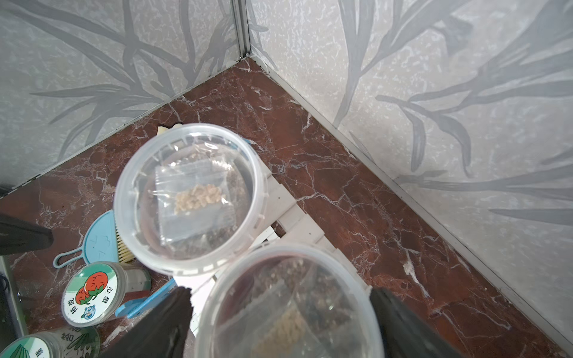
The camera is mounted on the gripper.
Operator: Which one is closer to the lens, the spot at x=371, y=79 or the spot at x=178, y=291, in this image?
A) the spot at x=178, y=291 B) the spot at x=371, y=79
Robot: A)
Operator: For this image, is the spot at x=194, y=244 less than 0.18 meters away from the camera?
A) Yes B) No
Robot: A)
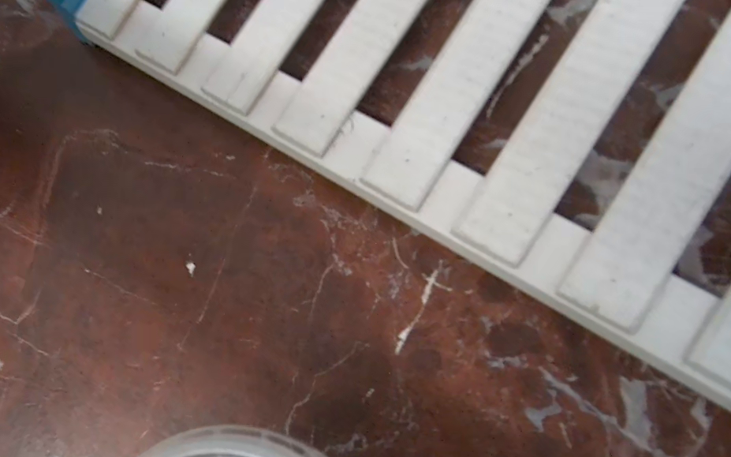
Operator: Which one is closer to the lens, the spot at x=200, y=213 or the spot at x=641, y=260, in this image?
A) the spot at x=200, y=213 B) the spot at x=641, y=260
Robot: B)
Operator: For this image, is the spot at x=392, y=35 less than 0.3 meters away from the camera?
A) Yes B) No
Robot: A)
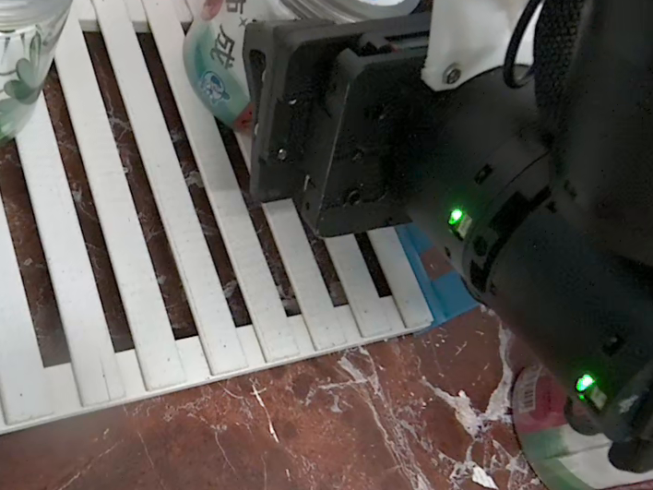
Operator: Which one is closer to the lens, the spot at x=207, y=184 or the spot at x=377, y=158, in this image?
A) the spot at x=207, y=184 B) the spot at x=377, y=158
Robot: B)
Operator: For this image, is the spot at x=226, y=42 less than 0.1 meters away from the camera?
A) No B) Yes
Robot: A)
